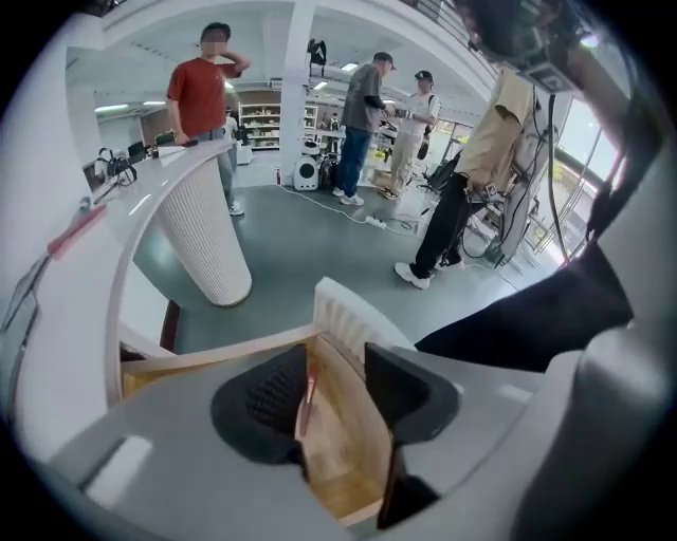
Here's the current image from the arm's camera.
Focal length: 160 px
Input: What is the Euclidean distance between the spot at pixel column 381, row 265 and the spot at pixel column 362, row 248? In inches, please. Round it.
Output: 9
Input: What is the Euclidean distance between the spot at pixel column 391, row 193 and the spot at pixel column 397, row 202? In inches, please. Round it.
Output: 8
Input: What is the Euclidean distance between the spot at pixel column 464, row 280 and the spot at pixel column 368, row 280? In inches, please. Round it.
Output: 42
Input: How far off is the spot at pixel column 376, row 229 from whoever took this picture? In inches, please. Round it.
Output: 63
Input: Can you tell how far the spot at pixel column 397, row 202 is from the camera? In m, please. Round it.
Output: 2.23
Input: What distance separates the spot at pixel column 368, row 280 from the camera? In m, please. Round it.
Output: 1.15
